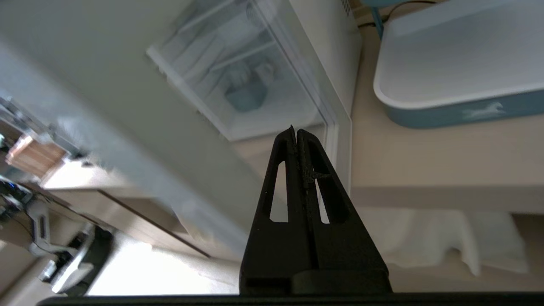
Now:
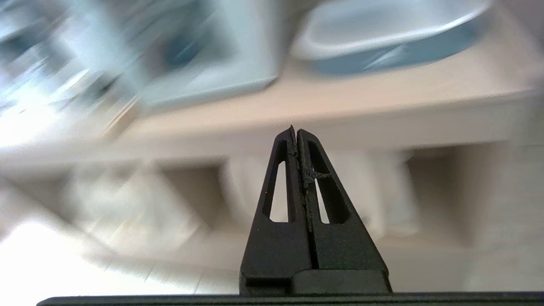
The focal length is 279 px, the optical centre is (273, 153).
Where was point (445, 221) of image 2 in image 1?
out of view
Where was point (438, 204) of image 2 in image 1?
out of view
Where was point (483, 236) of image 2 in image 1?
out of view
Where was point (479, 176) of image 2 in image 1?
out of view
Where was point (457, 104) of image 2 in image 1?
out of view
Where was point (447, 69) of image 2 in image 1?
out of view
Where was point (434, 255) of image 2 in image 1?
out of view
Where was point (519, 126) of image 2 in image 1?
out of view
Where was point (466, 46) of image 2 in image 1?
out of view
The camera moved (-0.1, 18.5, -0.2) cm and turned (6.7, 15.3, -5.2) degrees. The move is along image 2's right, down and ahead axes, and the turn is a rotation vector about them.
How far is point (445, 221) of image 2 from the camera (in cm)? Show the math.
Same point in image 1: out of view, so can't triangulate
Depth ≈ 78.0 cm
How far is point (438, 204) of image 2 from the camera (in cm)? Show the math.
Same point in image 1: out of view, so can't triangulate
Depth ≈ 81.9 cm
